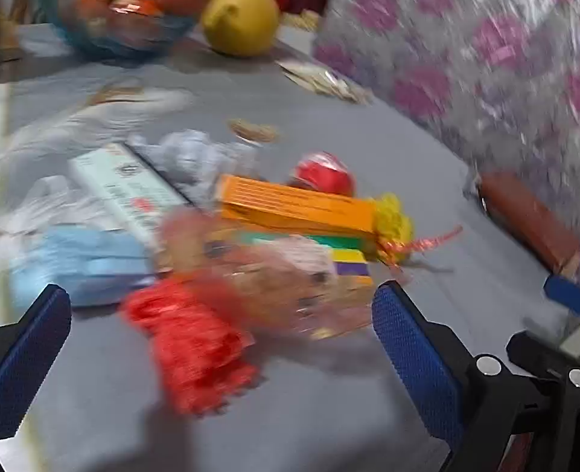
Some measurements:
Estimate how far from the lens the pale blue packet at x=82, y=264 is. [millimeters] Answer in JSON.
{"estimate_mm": 160}
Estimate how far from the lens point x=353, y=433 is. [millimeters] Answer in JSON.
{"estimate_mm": 181}
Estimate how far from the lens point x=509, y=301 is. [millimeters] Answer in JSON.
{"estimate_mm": 307}
